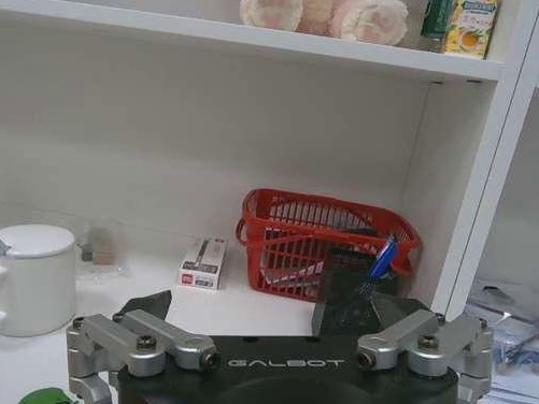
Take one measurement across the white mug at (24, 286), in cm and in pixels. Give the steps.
Actual size ≈ 12.0 cm
Edges: (24, 225), (24, 335)
Size in the image = 335 - 225 = 110 px
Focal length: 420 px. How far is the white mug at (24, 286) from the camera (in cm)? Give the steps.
Distance = focal length × actual size / size in the image = 420 × 12.0 / 110 = 45.8 cm
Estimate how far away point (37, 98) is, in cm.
73.8
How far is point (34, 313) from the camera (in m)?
0.44
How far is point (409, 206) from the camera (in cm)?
66.3
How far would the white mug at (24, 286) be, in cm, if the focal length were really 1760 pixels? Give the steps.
Distance = focal length × actual size / size in the image = 1760 × 12.0 / 110 = 192.0 cm
